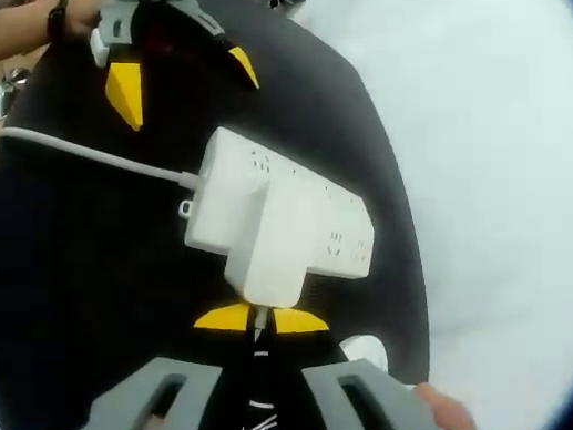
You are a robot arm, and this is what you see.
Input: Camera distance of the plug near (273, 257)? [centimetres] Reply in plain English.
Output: It's 10.3 cm away.
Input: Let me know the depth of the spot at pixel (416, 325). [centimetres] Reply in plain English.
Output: Somewhere near 36.7 cm.
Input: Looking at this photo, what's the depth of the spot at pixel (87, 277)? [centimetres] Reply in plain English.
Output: Somewhere near 10.5 cm.
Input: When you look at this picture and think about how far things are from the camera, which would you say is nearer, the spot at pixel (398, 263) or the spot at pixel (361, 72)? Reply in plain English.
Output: The spot at pixel (398, 263), by the look of it.
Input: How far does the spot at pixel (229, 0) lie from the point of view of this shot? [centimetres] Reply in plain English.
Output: 32.6 cm from the camera.
